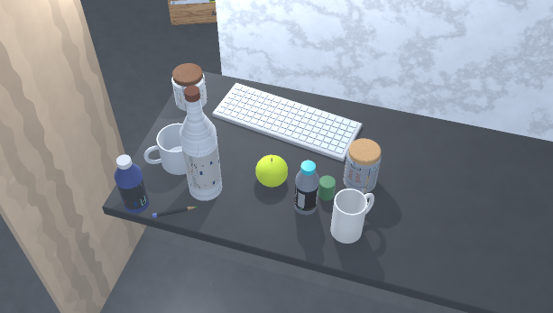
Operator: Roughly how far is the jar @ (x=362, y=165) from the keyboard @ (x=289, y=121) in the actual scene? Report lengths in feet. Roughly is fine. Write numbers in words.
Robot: one foot
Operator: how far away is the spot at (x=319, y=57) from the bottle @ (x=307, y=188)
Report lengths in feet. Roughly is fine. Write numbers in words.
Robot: two feet
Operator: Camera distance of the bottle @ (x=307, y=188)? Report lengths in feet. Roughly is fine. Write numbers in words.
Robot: four feet
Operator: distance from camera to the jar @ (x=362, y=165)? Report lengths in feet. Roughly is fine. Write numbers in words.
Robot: four feet
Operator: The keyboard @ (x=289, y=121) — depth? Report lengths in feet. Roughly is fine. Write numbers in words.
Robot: five feet
